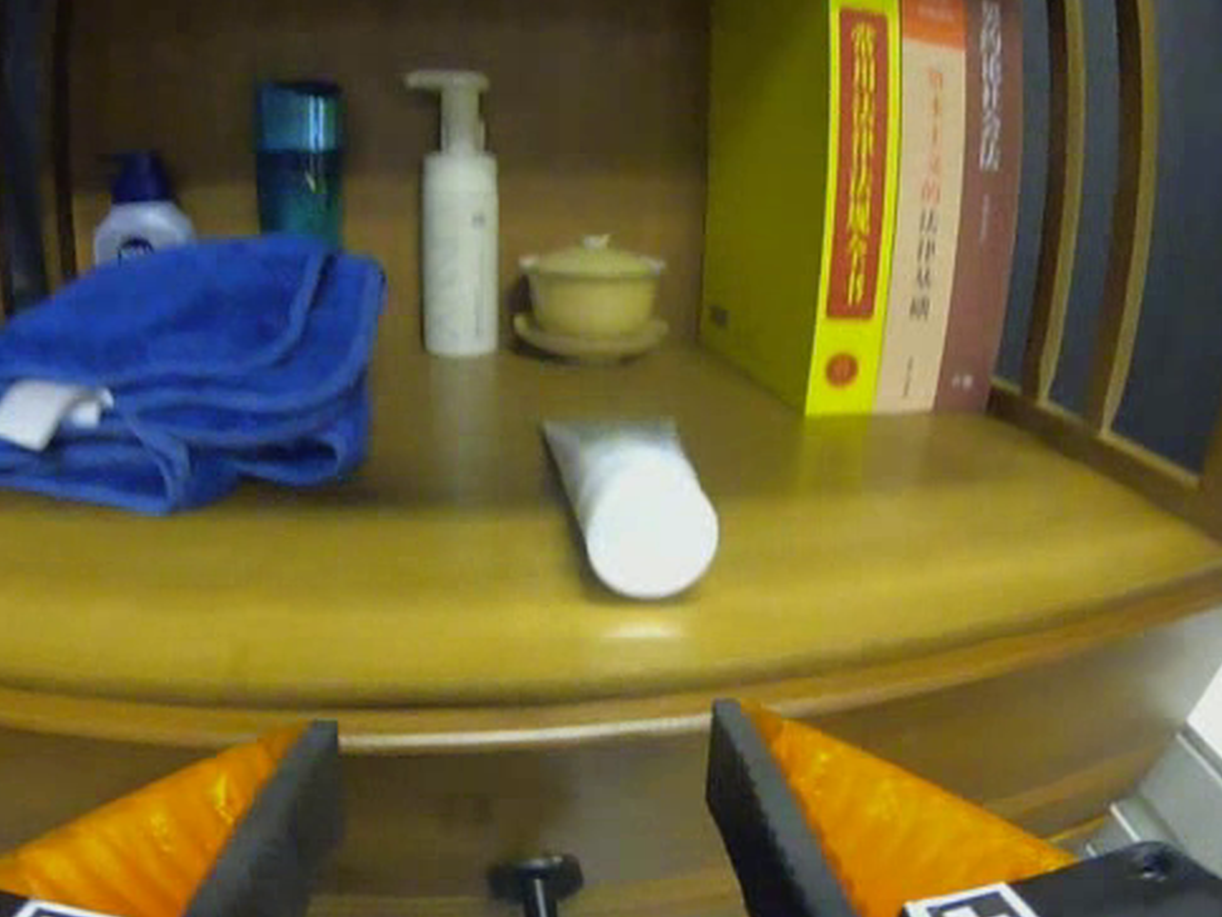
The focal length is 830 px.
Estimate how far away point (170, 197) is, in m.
0.452
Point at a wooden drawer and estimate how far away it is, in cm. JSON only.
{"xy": [502, 807], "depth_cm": 18.3}
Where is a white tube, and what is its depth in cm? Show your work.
Pixel: (631, 507)
Opposite edges: (567, 523), (699, 481)
Size in the image = √((699 - 567)² + (523 - 481)²) = 139 px
Actual size ≈ 4.0 cm
Distance = focal length · actual size / size in the image = 830 · 4.0 / 139 = 23.9 cm
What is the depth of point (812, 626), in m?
0.212
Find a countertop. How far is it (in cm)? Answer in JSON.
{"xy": [399, 580], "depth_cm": 23.8}
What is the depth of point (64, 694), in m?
0.182
